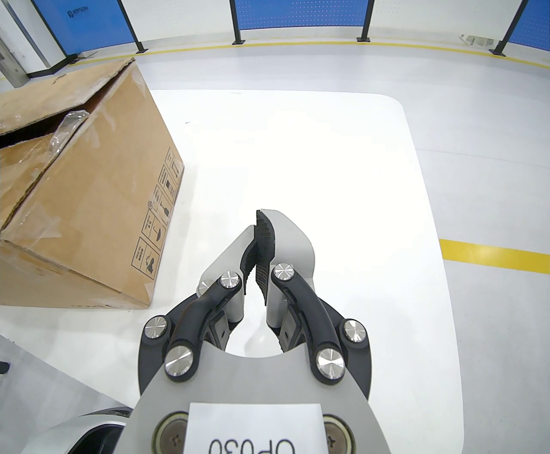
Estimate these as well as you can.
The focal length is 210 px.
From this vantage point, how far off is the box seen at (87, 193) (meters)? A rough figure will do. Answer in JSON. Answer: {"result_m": 0.15}
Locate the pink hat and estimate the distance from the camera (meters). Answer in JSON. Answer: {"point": null, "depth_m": null}
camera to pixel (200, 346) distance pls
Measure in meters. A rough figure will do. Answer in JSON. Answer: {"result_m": 0.06}
